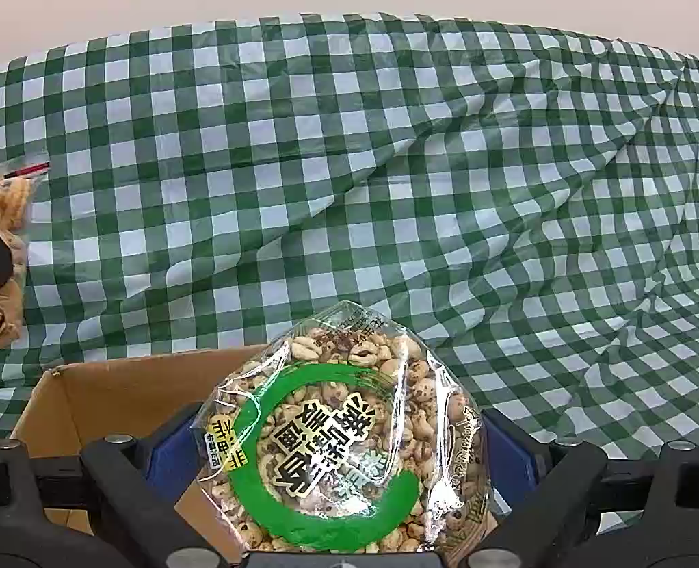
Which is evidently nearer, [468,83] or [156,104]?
[156,104]

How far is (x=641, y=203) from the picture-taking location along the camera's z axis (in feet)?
2.544

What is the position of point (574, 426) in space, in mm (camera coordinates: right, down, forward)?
(233, 146, 479)

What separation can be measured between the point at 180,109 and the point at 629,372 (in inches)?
26.07

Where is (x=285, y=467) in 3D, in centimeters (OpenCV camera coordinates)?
(-1.4, 4.0, 10.6)

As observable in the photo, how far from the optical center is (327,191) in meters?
0.653

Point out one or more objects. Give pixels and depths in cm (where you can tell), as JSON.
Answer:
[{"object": "green ring label", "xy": [339, 461]}, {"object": "open brown cardboard box", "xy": [124, 389], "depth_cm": 39.7}]

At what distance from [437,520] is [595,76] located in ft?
2.879

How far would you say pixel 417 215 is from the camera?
69.2 centimetres

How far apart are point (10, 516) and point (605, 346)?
0.690 metres

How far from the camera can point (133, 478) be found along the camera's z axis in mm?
77

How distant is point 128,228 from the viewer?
0.608 meters

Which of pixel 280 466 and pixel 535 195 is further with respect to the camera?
pixel 535 195

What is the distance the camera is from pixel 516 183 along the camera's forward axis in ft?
2.372

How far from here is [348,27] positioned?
0.666m

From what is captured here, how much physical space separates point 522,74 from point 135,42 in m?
0.571

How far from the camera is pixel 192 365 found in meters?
0.402

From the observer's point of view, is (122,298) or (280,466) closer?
(280,466)
